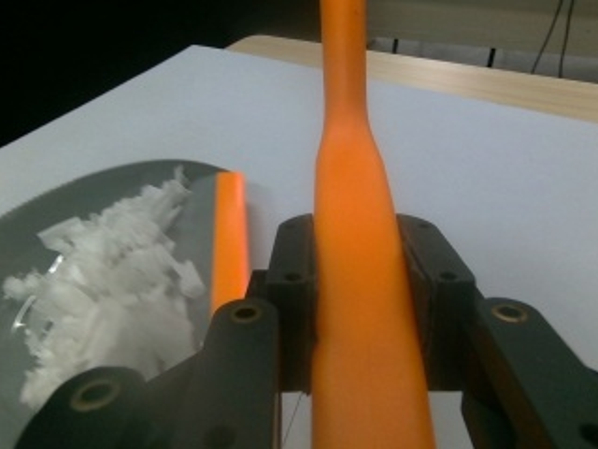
In this image, the depth of the point at (440,202) is roughly 25 cm.
The distance between the lens and the point at (400,418) is 7 cm.
Seen from the camera, the point at (410,333) lies at a depth of 8 cm.
The range from the camera to the point at (447,378) is 8 cm.
Seen from the camera, the point at (494,210) lies at a depth of 24 cm.
Relative to the camera, the point at (167,421) sits at a depth of 6 cm.
